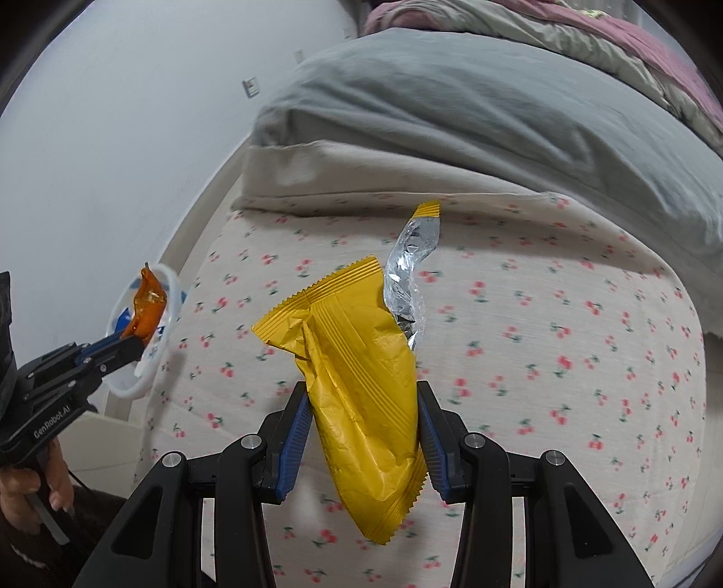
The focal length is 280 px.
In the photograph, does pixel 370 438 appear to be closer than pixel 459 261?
Yes

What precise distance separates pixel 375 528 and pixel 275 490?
0.170 feet

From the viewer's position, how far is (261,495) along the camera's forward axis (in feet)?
0.198

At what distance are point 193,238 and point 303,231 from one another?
722 mm

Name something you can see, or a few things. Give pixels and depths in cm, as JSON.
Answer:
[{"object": "torn yellow snack wrapper", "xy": [361, 375], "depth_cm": 10.3}]

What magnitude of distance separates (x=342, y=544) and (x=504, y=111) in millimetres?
340

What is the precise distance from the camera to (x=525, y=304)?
18.9 centimetres

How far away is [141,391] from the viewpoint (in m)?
0.234

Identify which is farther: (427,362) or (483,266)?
(483,266)

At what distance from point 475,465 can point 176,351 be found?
270 millimetres

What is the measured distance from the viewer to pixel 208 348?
0.223 metres

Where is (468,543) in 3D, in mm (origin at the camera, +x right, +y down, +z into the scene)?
(22, 47, 41)

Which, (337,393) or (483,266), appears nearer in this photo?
(337,393)

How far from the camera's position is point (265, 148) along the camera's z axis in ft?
0.669

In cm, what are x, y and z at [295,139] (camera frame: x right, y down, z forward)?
(-5.8, -15.4, 19.8)

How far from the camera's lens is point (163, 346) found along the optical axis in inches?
9.46

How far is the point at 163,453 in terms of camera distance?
0.614 ft

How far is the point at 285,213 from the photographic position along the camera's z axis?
0.873 ft
